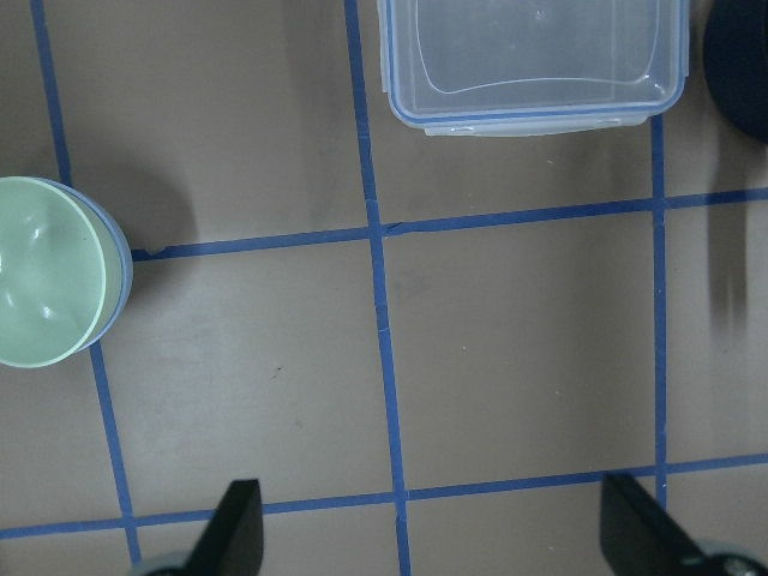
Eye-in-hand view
(1) how far to strafe and how far to raise or lower to aim at the green bowl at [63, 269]
A rough figure will do. Answer in a sentence.
Solution: The sideways and vertical offset from the gripper's axis to the green bowl is 28 centimeters to the left and 5 centimeters up.
(2) Is the green bowl beyond where the jaws end up after a 45 centimeters advance along their pointing direction?
Solution: No.
